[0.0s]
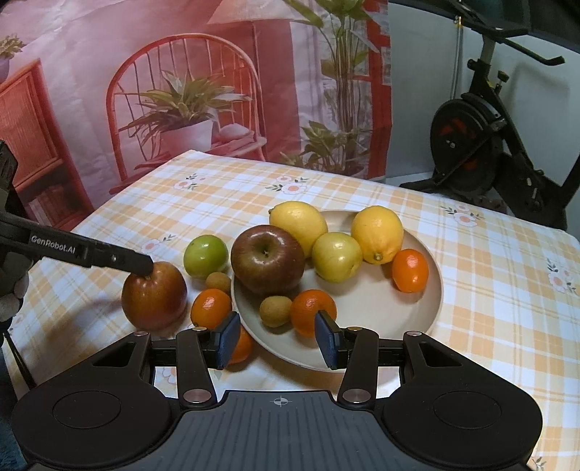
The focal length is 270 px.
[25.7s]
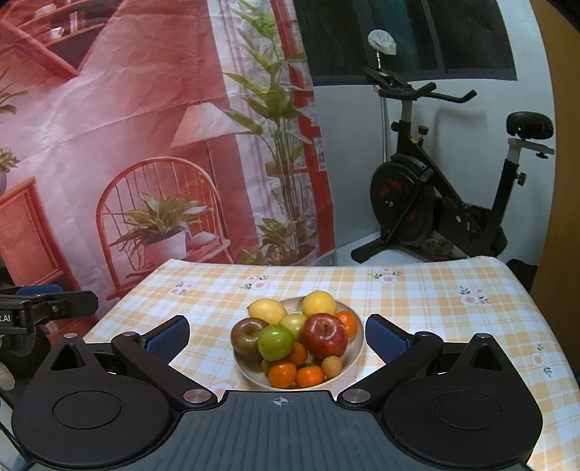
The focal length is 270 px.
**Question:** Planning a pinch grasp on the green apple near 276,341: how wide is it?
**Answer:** 4.7 cm

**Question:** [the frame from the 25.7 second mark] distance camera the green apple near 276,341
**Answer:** 31.7 cm

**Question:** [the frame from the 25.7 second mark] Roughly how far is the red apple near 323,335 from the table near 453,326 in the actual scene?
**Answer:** 21.4 cm

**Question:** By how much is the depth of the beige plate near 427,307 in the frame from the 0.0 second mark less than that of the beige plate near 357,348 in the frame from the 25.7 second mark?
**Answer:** 14.0 cm

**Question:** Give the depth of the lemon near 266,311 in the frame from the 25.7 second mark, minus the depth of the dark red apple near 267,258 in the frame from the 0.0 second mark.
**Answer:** 18.7 cm

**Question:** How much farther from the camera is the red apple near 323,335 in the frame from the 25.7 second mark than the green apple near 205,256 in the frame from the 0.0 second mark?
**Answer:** 7.2 cm

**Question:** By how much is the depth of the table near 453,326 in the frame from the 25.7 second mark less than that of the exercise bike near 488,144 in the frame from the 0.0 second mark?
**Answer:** 44.8 cm

